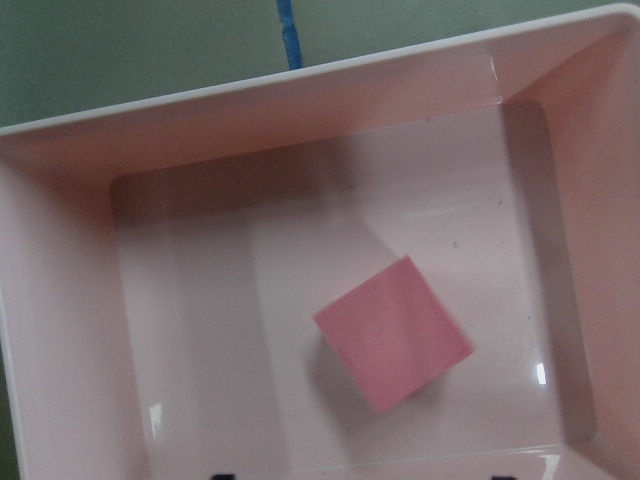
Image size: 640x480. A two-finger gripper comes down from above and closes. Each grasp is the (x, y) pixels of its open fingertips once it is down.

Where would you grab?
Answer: [[333, 363], [449, 285]]

